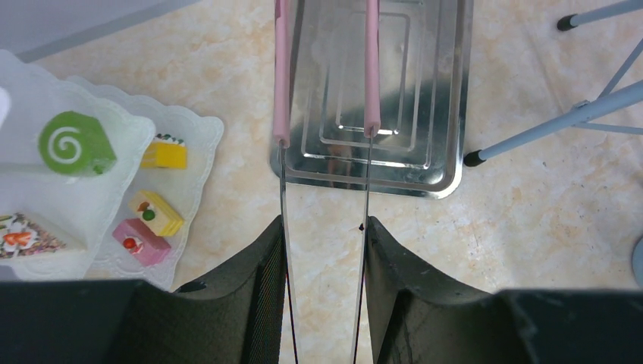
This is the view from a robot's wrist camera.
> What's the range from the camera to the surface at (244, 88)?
0.475 m or so.
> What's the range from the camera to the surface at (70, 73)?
0.492 m or so.
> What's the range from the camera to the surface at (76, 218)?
0.326 m or so.
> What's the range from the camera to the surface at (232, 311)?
0.056 m or so.
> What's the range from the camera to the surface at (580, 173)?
0.438 m or so.
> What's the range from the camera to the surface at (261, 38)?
0.482 m or so.
